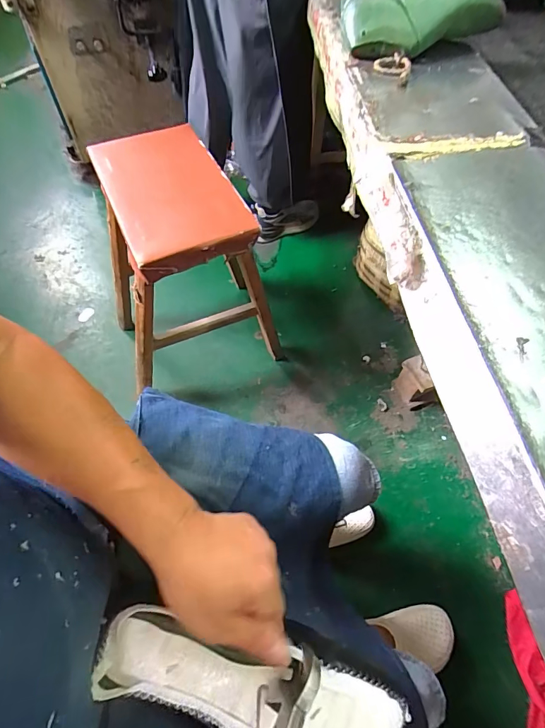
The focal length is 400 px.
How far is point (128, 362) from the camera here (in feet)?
3.641

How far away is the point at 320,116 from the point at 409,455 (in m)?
1.250

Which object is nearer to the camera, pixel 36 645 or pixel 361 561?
pixel 36 645

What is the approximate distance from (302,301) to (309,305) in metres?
0.028

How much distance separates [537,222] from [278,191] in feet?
3.012

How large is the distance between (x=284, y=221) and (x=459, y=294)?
112.9 centimetres

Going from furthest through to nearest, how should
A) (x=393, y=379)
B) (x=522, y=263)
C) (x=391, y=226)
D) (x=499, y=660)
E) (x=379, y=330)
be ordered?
(x=379, y=330) → (x=393, y=379) → (x=499, y=660) → (x=391, y=226) → (x=522, y=263)

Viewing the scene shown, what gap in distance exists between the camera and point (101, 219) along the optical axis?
1.424 m

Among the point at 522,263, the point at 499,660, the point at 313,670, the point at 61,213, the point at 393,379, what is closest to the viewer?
the point at 313,670

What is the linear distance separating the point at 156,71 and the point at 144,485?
1.536 m

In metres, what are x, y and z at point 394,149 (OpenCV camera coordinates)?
(0.160, -0.280, 0.523)

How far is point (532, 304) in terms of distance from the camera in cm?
38.7

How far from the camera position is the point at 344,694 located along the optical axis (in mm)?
324

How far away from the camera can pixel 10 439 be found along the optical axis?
303 millimetres

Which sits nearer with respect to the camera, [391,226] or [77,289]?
[391,226]

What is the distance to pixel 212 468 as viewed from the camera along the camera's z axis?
0.426m

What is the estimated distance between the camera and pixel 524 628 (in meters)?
0.848

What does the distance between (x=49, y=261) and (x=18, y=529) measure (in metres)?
1.301

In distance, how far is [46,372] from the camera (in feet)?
1.029

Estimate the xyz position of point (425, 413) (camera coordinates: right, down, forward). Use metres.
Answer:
(0.423, 0.136, 1.106)

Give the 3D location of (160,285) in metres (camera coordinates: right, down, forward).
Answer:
(-0.325, -0.226, 1.160)

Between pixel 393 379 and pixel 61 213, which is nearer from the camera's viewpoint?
pixel 393 379

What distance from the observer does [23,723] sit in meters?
0.232
